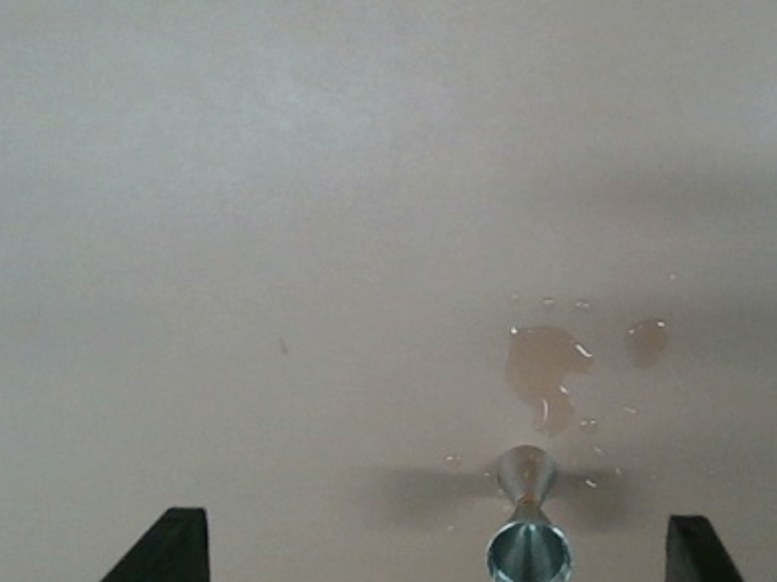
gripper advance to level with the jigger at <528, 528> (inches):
10.8
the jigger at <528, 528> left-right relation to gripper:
right
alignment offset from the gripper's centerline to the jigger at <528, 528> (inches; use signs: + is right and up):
(1.3, -4.6)
